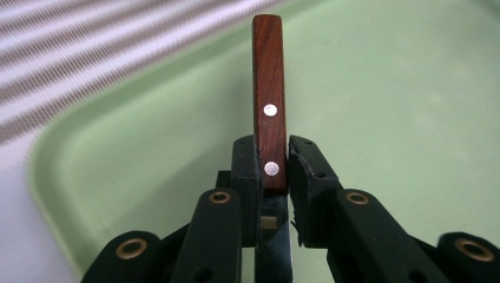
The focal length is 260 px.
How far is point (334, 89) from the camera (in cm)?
17.3
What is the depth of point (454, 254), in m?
0.05
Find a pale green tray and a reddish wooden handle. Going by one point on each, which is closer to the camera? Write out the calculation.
Pale green tray: pixel (393, 64), depth ≈ 19.4 cm
Reddish wooden handle: pixel (269, 122), depth ≈ 9.6 cm
Compare the depths: 9.6 < 19.4
Closer: reddish wooden handle
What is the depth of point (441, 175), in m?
0.16
